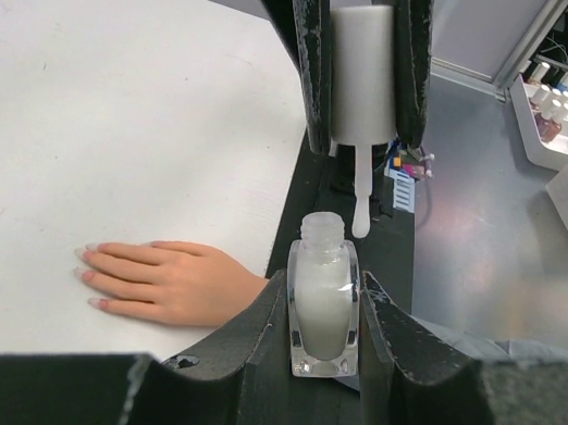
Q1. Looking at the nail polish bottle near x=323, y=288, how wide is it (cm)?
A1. 2.0 centimetres

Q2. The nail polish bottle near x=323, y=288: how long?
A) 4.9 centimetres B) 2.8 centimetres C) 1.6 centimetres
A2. A

